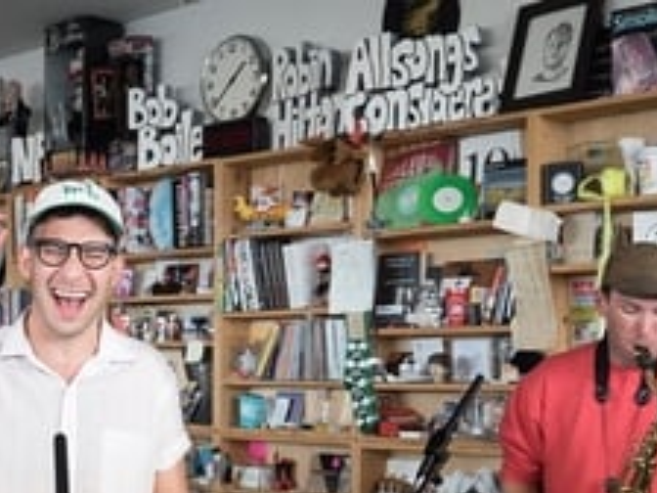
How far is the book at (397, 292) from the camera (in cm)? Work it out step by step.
Endpoints: (402, 250), (396, 324)
Real span ≈ 26.2 cm
Span in pixels = sqrt((402 - 396)^2 + (324 - 250)^2) = 74 px
Focal length ≈ 1410 px
Distance = focal length * real span / span in pixels = 1410 * 26.2 / 74 = 499.2 cm
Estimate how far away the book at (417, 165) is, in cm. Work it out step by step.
Endpoints: (380, 173), (457, 150)
Real span ≈ 28.5 cm
Span in pixels = sqrt((457 - 380)^2 + (173 - 150)^2) = 80 px
Distance = focal length * real span / span in pixels = 1410 * 28.5 / 80 = 502.3 cm
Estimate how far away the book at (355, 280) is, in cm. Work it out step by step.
Endpoints: (354, 237), (351, 314)
Real span ≈ 27.8 cm
Span in pixels = sqrt((354 - 351)^2 + (314 - 237)^2) = 77 px
Distance = focal length * real span / span in pixels = 1410 * 27.8 / 77 = 509.1 cm
